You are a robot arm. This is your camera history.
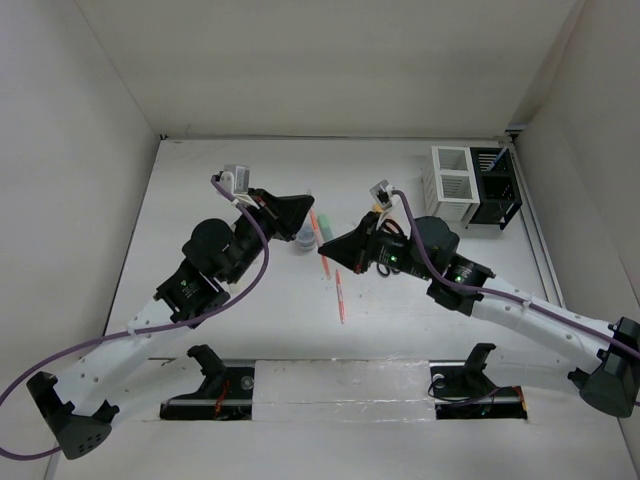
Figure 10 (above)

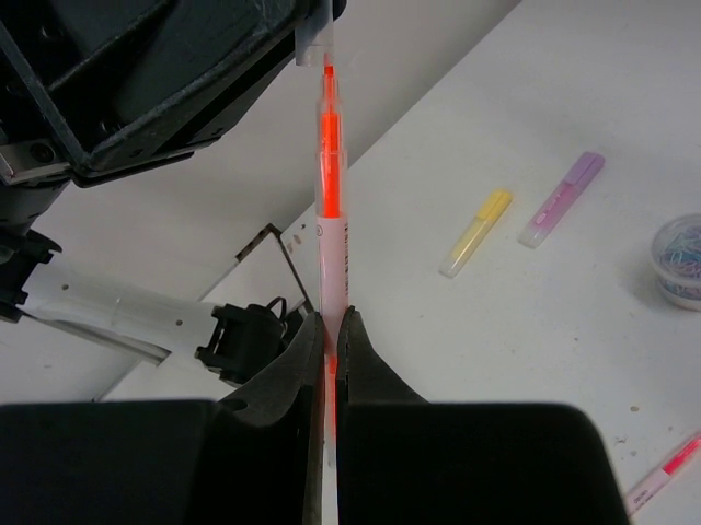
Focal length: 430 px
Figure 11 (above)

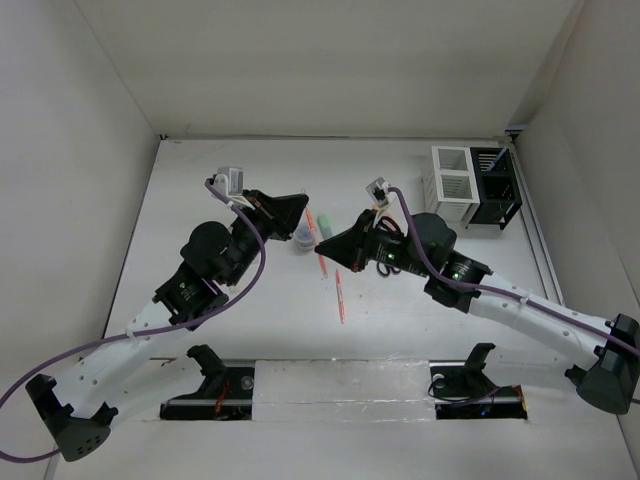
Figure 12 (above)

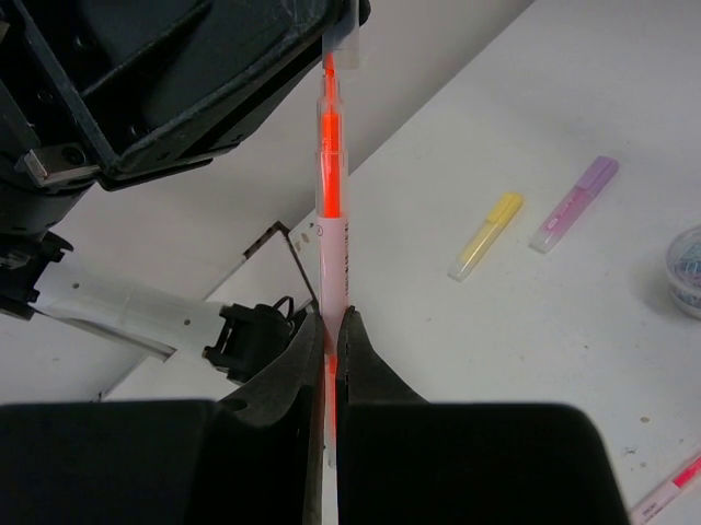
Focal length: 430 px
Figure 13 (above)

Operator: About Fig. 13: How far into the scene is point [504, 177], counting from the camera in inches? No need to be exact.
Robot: 21 inches.
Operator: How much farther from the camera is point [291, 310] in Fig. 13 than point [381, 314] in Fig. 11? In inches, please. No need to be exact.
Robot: 4 inches.
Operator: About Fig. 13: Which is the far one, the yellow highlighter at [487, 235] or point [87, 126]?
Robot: The yellow highlighter at [487, 235].
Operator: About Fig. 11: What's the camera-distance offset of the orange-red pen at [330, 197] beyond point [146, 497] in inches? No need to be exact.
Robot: 4 inches.
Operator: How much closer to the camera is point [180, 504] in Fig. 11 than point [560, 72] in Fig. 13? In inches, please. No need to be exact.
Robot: 21 inches.
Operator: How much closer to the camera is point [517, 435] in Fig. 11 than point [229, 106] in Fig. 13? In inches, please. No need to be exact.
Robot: 4 inches.
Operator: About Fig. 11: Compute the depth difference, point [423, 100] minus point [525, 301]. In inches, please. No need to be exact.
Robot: 11 inches.
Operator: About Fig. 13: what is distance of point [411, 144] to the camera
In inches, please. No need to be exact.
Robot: 26 inches.
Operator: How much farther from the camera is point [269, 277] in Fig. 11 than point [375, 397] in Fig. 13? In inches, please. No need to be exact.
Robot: 25 inches.
